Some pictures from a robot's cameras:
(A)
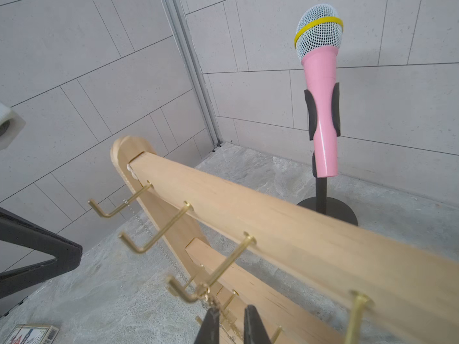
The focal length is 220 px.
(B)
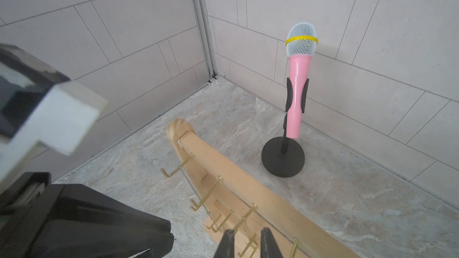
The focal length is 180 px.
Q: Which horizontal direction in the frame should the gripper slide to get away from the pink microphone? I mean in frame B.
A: Left
